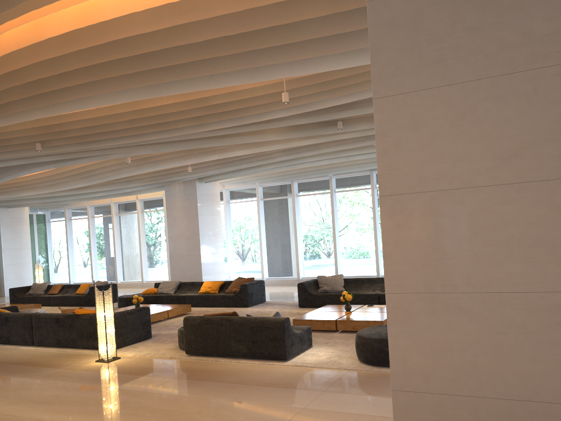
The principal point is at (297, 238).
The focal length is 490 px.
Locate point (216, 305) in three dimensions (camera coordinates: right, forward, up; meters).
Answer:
(-2.01, 12.01, -1.64)

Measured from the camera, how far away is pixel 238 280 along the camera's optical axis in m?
12.4

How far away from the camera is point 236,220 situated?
17569 millimetres

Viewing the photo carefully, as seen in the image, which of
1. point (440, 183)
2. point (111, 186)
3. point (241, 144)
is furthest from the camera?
point (111, 186)

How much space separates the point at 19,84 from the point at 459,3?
544 cm

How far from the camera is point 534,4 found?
270 centimetres

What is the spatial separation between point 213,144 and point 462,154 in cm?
720

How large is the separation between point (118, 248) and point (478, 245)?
62.6ft

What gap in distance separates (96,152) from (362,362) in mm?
6758

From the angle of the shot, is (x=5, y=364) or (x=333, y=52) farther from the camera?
(x=5, y=364)

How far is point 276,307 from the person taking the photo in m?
11.4

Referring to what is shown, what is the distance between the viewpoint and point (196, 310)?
38.5ft

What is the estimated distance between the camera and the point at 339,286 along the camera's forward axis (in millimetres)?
11107

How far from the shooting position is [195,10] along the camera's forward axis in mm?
4777

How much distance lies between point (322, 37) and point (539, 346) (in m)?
3.89

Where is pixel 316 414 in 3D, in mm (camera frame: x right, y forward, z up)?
(176, 4482, -1624)

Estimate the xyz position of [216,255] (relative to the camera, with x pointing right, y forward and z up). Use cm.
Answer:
(-262, 1579, -56)

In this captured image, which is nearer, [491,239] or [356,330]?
[491,239]

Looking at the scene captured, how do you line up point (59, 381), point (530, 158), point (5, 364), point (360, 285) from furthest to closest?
point (360, 285) → point (5, 364) → point (59, 381) → point (530, 158)

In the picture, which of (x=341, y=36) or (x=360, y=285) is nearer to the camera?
(x=341, y=36)

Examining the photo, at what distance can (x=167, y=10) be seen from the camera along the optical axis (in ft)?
16.0

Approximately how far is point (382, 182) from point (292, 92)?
14.4ft

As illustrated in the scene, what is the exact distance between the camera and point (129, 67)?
5643 millimetres
